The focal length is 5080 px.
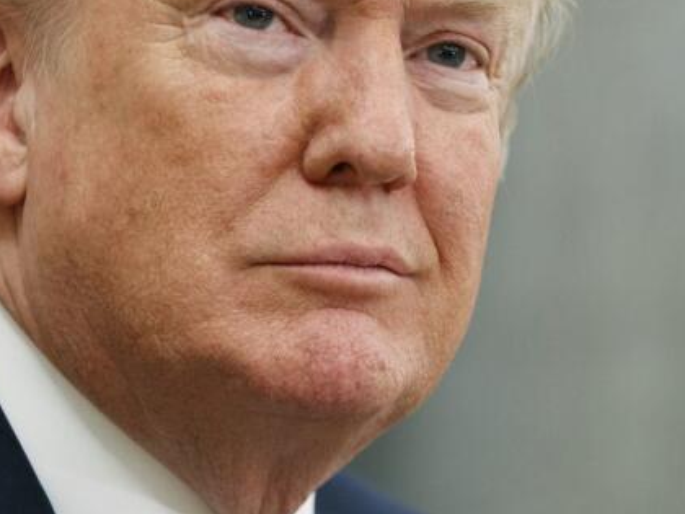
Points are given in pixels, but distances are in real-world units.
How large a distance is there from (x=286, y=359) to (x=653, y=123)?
4855mm

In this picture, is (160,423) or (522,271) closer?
(160,423)

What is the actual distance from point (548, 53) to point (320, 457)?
580 millimetres

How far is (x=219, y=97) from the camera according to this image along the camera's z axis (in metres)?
3.04

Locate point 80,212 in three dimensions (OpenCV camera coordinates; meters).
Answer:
(-0.16, -0.03, 3.09)

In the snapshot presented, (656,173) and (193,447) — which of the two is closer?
(193,447)

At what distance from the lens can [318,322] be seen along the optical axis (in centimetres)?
302

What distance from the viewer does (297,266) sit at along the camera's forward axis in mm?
3029

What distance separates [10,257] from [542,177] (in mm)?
4706

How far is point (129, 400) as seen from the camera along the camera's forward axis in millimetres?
3147

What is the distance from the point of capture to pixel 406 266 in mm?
3114

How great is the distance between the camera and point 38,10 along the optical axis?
10.6 feet

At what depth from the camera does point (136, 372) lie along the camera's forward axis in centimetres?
310

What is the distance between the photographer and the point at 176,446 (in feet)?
10.4

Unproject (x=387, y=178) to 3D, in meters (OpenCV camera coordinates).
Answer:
(0.03, -0.05, 3.08)

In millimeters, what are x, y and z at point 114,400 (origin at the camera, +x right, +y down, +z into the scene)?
(-142, 89, 3167)

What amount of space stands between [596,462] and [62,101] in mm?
4785

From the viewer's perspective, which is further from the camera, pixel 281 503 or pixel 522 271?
pixel 522 271

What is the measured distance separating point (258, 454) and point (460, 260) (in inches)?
7.2

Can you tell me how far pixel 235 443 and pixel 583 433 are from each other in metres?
4.76

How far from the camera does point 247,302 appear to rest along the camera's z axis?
3012 millimetres
